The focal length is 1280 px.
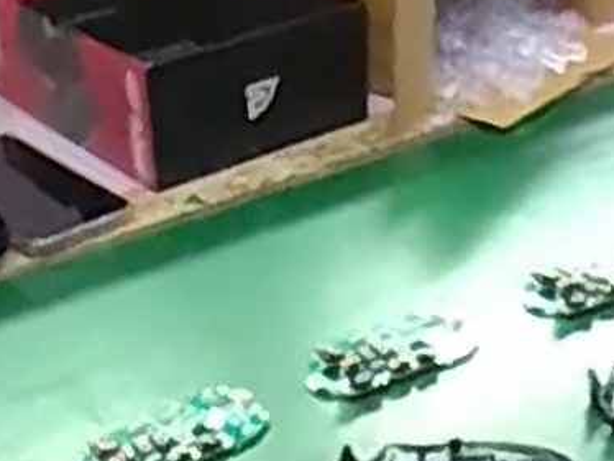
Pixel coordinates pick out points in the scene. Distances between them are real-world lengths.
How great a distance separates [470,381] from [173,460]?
0.550ft

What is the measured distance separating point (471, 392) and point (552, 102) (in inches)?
13.68

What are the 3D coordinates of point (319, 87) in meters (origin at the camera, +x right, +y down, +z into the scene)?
(0.008, -0.099, 0.899)

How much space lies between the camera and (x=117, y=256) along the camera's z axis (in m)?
0.769

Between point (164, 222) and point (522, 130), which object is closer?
point (164, 222)

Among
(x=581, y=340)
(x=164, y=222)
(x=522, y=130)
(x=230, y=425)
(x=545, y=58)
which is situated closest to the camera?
(x=230, y=425)

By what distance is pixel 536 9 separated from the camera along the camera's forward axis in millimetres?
1109

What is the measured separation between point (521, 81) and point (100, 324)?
0.410 m

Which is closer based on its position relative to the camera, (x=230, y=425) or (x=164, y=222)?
(x=230, y=425)

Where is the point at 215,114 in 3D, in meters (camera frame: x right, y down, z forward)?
(-0.060, -0.077, 0.855)

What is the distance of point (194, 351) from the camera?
0.732 meters

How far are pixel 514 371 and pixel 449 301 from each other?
6.2cm

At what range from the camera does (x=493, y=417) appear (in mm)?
657

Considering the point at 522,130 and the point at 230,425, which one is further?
the point at 522,130

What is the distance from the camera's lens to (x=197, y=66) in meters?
0.828

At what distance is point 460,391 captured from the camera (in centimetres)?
67.0

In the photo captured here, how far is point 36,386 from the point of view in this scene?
705 mm

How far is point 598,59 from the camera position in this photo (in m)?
1.028

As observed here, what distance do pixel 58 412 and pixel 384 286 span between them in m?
0.231

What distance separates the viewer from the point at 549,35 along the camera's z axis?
1049mm

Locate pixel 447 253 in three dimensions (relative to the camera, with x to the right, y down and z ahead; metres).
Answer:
(0.094, 0.016, 0.857)

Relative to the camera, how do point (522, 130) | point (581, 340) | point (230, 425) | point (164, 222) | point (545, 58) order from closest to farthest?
point (230, 425), point (581, 340), point (164, 222), point (522, 130), point (545, 58)

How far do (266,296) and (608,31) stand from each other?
1.465 feet
